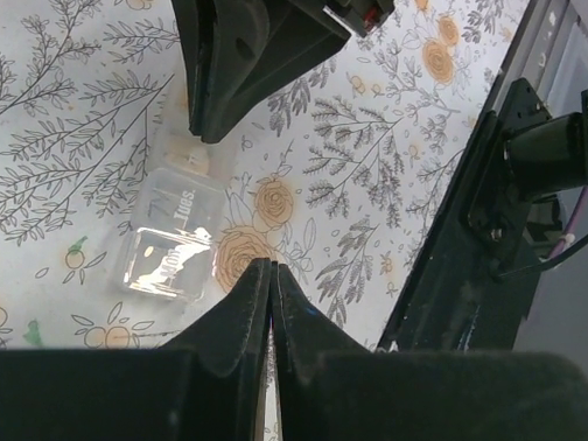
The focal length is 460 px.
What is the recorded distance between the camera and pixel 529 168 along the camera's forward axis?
39.8cm

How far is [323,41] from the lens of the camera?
0.182 m

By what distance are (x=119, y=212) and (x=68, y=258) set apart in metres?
0.031

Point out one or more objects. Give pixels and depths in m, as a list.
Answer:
- black base rail (470, 212): 0.374 m

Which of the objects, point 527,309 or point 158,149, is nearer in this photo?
point 158,149

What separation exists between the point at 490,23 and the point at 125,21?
0.373 metres

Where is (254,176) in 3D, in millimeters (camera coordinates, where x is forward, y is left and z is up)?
(265, 23, 25)

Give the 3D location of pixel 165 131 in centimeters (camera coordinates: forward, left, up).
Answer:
(23.5, 6.7, 4.7)

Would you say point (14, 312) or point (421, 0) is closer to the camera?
point (14, 312)

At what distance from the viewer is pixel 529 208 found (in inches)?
16.81

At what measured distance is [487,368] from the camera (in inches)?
1.35

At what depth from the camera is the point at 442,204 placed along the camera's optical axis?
1.223ft

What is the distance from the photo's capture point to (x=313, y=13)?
133 mm

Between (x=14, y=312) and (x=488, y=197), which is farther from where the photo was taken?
(x=488, y=197)

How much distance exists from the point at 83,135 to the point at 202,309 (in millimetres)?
103

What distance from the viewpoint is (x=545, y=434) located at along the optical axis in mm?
31

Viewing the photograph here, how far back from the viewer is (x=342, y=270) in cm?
29.2

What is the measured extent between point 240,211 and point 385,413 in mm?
228
